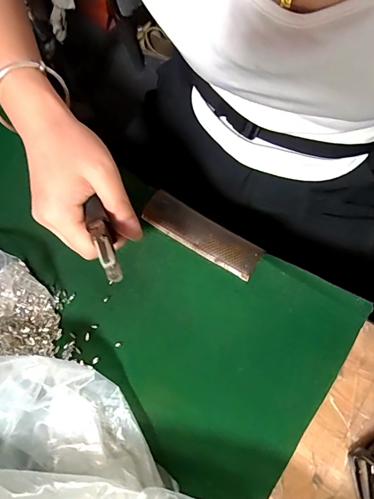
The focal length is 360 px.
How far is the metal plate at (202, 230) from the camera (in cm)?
33.9
